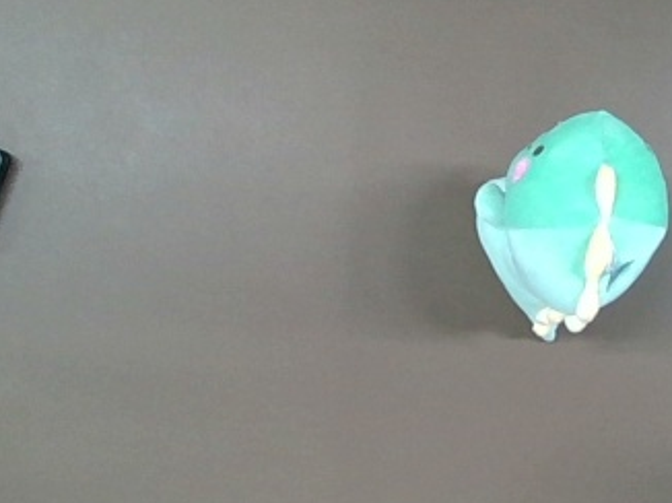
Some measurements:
As far as I can tell, the spot at pixel (x=415, y=337) is 26 in from the camera.
The estimated depth of the spot at pixel (x=71, y=58) from the camera is 27 in.
As the crow flies, the spot at pixel (x=238, y=233) to the spot at pixel (x=415, y=337) is 7 in.
The actual distance between the spot at pixel (x=250, y=44) and the spot at pixel (x=588, y=163) is close to 13 in.
Checking the spot at pixel (x=238, y=233) against the spot at pixel (x=539, y=287), the farther from the camera turns out to be the spot at pixel (x=238, y=233).
From where the picture was taken, the spot at pixel (x=588, y=163) is about 18 in away.
